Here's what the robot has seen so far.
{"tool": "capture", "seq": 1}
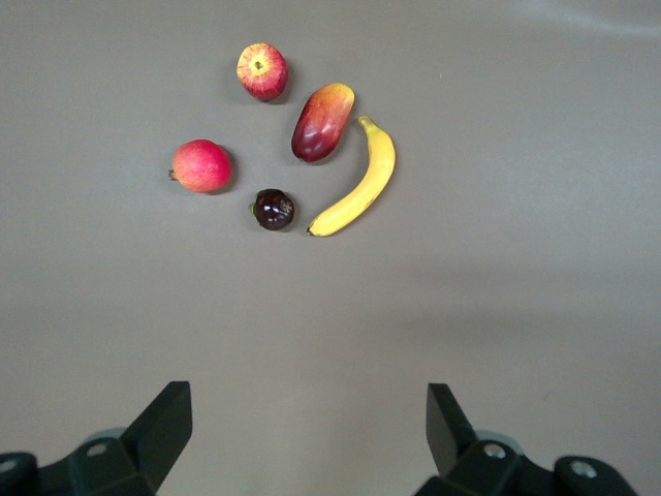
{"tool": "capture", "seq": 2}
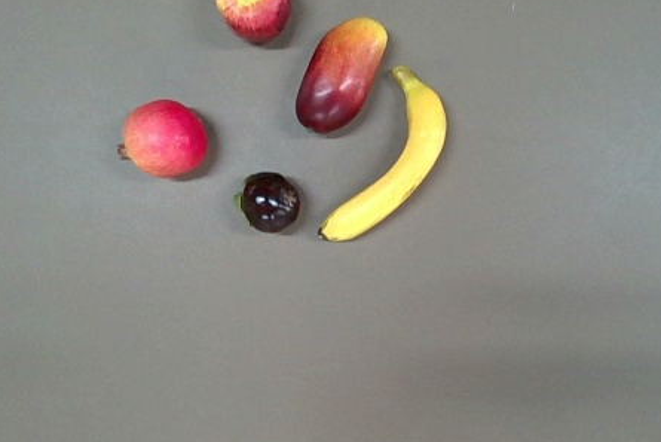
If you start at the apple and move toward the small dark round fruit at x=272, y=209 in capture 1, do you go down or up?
down
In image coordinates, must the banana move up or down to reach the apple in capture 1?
up
